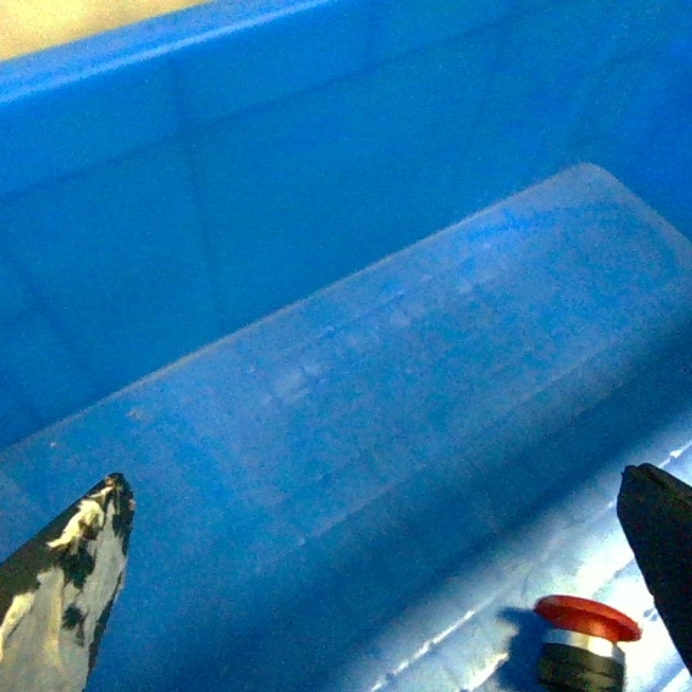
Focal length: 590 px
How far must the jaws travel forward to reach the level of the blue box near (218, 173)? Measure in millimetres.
143 millimetres
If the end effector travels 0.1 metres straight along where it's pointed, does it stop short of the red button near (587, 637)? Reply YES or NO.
NO
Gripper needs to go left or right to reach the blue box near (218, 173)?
left
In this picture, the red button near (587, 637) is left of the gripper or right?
right
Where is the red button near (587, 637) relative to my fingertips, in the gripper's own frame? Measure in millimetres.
92 millimetres to the right, 137 millimetres down, 65 millimetres forward
